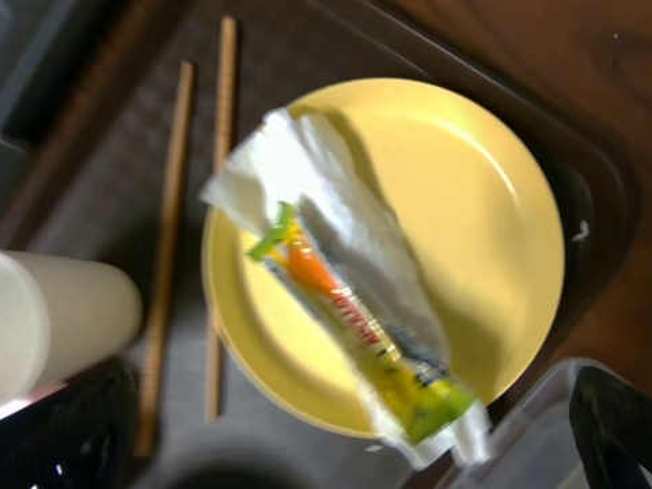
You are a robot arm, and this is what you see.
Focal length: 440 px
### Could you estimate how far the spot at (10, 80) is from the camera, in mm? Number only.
264

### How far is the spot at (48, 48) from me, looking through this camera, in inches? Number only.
10.6

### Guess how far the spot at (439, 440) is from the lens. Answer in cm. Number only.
21.0

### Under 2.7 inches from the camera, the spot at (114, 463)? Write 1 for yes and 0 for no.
0

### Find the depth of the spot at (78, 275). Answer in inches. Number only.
9.2

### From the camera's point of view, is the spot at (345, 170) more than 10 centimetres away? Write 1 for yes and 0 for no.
1

